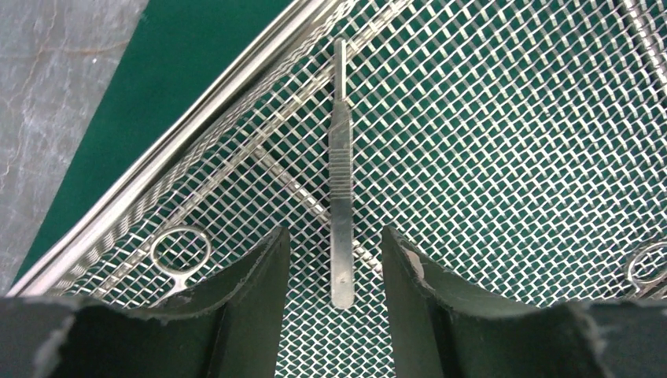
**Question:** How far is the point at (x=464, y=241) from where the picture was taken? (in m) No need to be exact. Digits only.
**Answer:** 0.17

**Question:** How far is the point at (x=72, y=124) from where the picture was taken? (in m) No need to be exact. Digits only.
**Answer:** 0.14

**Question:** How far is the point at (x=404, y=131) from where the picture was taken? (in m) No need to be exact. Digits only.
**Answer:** 0.15

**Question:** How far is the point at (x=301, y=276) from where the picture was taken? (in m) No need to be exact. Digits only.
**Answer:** 0.17

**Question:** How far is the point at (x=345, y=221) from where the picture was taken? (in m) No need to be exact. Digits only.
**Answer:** 0.16

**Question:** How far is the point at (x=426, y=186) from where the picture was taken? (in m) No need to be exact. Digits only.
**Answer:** 0.16

